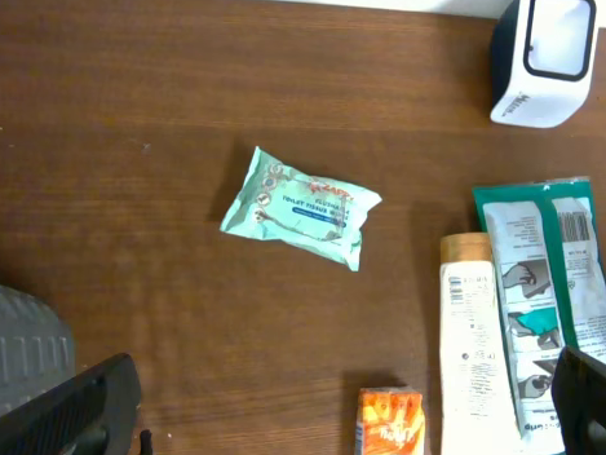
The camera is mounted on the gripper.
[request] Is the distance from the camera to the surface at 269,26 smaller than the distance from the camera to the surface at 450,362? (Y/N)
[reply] N.
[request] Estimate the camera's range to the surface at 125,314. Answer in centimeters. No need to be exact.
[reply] 38 cm.
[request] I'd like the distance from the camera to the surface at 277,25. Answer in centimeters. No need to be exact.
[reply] 45 cm.
